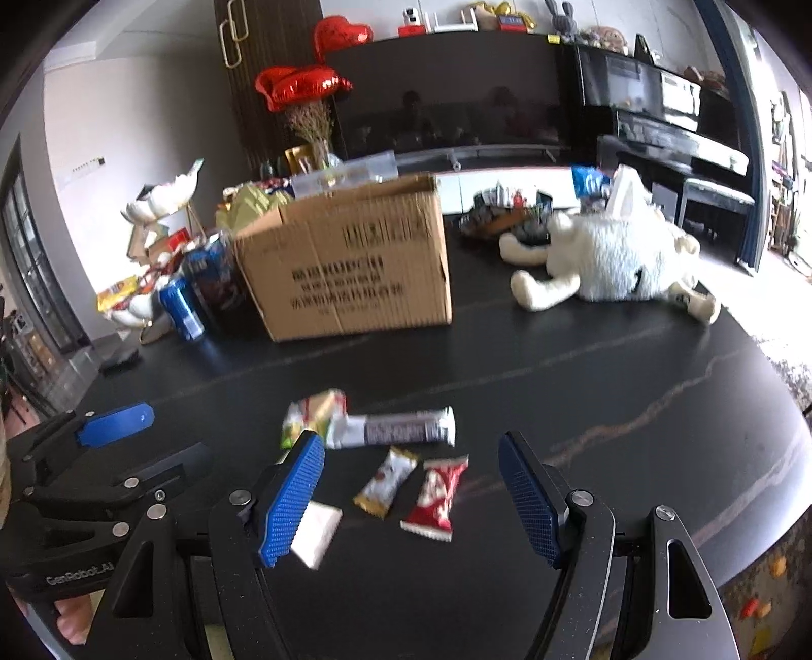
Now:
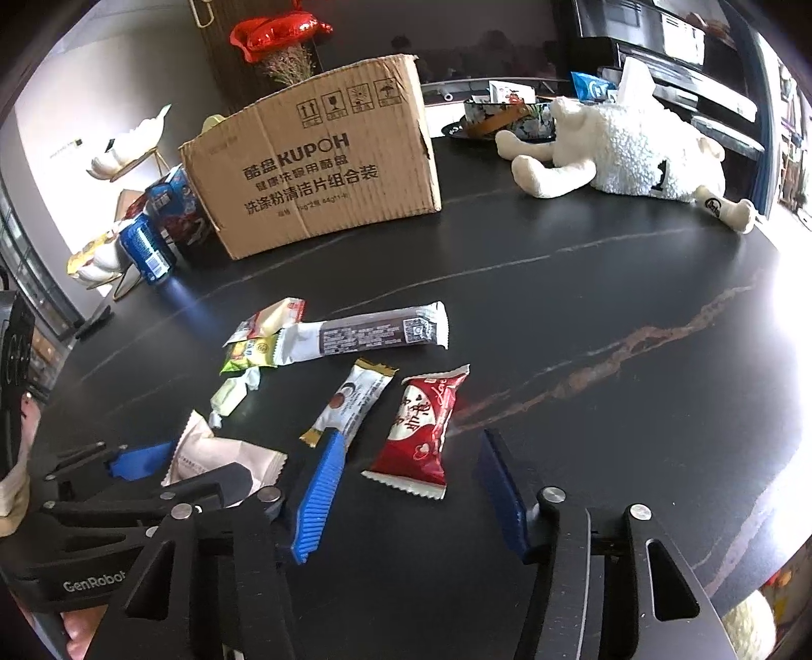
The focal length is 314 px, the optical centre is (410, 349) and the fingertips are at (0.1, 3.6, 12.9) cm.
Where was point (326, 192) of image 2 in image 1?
[361, 301]
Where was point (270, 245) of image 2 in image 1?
[308, 334]
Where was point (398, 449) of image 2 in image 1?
[423, 511]
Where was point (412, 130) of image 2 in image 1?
[435, 262]
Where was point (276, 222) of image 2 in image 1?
[316, 318]
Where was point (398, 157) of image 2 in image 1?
[422, 281]
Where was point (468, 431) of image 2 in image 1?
[465, 499]
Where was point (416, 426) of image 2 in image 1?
[434, 496]
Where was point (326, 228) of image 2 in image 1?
[358, 328]
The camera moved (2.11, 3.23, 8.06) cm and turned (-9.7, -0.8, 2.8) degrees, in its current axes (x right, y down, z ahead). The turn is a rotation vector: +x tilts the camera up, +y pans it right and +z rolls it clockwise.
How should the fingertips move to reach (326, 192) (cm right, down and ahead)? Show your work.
Same point in image 1: (361, 301)
Lens distortion: too large to triangulate
Depth by eye ≈ 24.7 cm
Right of the camera ≈ -7.5 cm
Down from the camera ≈ -14.0 cm
Offset = (right, down, depth) − fingertips = (-7.5, -14.0, 24.7) − (0.1, 3.6, 12.9) = (-7.6, -17.6, 11.8) cm
If I closed now, would that point be between the fingertips? no
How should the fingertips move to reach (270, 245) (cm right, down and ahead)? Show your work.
Same point in image 1: (308, 334)
Lens distortion: too large to triangulate
Depth by eye ≈ 28.9 cm
Right of the camera ≈ -14.5 cm
Down from the camera ≈ -10.8 cm
Offset = (right, down, depth) − fingertips = (-14.5, -10.8, 28.9) − (0.1, 3.6, 12.9) = (-14.6, -14.4, 16.0) cm
If I closed now, would that point be between the fingertips? no
